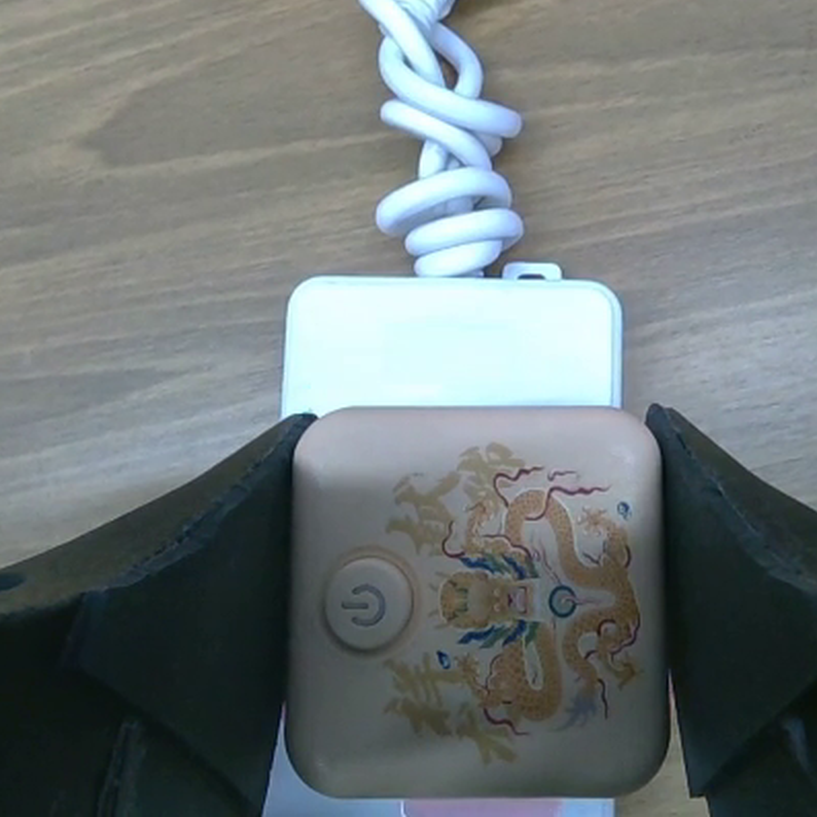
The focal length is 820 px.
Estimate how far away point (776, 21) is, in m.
0.215
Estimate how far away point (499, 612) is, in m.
0.116
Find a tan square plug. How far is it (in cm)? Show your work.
Pixel: (478, 620)
Edges: (291, 606), (663, 600)
Apparent size = sqrt((663 - 291)^2 + (606 - 600)^2) = 372 px
Real size ≈ 5.5 cm
Depth = focal length * real size / apparent size = 820 * 5.5 / 372 = 12.1 cm
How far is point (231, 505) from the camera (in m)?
0.103
